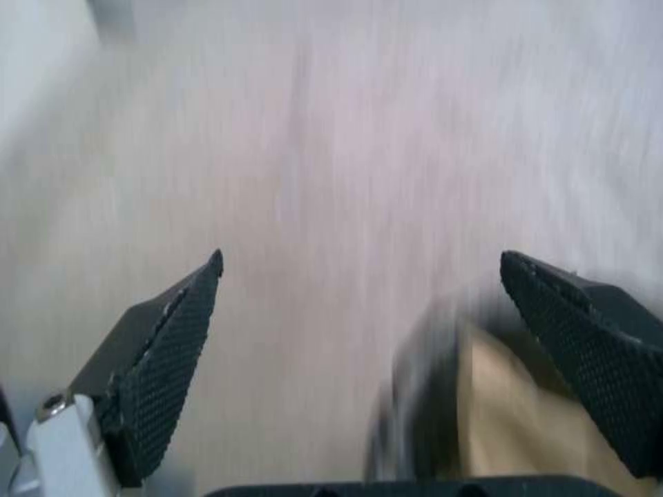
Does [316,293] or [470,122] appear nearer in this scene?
[316,293]

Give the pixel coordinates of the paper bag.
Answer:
(504, 413)

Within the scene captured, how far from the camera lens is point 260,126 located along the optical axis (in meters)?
0.645

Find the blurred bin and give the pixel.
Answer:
[414,400]

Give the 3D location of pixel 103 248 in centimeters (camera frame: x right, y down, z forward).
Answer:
(-36.7, -0.4, 53.6)

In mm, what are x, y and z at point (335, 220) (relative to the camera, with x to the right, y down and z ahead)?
(9, -42, 603)

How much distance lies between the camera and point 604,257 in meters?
0.516

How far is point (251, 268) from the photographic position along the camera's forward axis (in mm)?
565

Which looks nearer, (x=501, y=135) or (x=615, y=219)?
(x=615, y=219)

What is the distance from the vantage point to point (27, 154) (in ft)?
1.993

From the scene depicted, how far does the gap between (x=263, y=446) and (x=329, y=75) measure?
552 millimetres

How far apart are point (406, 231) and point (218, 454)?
1.252ft

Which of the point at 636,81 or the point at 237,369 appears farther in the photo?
the point at 636,81

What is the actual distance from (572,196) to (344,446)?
1.656 feet

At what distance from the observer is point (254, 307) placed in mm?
527

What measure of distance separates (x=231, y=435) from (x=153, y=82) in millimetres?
556

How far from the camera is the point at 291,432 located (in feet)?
1.417

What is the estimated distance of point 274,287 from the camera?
543 mm

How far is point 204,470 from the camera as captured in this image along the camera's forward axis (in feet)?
1.276
